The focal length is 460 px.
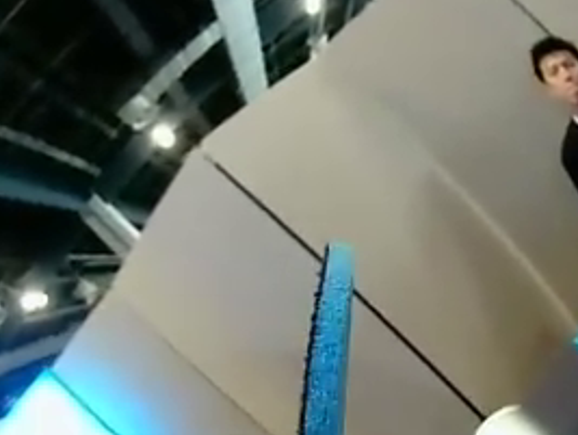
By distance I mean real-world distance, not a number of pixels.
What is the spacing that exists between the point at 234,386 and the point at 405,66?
1553 millimetres

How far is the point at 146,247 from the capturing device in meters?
1.845

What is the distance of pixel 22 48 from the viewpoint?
4.003 metres

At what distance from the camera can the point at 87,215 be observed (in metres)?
5.874

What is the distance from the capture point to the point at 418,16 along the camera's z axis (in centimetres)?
175.6

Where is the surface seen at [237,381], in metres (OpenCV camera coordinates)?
(-0.232, 0.701, 1.867)

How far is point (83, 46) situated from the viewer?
4620 mm

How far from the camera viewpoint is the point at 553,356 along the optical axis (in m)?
1.692

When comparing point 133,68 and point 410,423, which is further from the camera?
point 133,68

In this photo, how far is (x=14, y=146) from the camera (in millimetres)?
4916

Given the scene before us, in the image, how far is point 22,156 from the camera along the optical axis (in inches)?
200.67

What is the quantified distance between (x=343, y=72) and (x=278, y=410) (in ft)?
4.838

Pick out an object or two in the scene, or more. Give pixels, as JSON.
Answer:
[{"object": "insole", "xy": [330, 397]}]

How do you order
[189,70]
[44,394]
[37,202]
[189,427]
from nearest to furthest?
[44,394], [189,427], [37,202], [189,70]

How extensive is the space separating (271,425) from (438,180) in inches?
50.45

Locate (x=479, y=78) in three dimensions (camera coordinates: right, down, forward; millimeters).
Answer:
(761, -619, 1738)

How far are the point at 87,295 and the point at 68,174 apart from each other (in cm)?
174.4

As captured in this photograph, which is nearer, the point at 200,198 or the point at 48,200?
the point at 200,198
